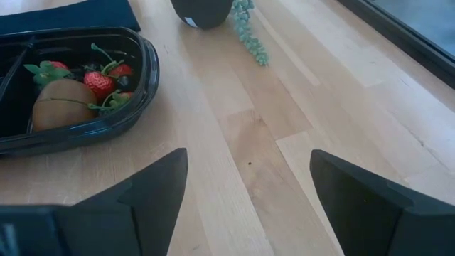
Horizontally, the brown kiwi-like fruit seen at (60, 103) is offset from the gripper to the left.
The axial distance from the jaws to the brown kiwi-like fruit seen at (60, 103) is 107 millimeters.
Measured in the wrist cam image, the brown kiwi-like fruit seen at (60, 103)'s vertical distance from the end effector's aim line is 3 millimeters up.
